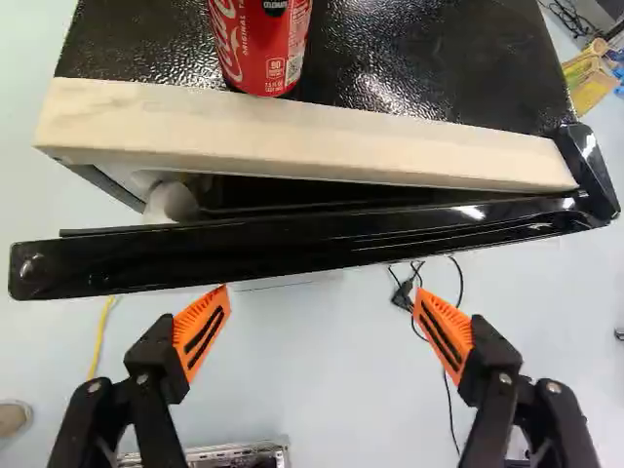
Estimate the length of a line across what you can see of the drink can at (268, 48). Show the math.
True size ≈ 5.9 cm
Edges: (216, 48), (304, 48)
Apparent size = 304 - 216 = 88 px
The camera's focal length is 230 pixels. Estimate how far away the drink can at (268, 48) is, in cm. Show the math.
Depth = focal length · true size / apparent size = 230 · 5.9 / 88 = 15.4 cm
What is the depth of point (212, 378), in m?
0.812
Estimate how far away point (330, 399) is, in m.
0.890
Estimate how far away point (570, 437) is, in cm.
7.9
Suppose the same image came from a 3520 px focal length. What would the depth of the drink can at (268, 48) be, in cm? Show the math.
Depth = focal length · true size / apparent size = 3520 · 5.9 / 88 = 236.0 cm
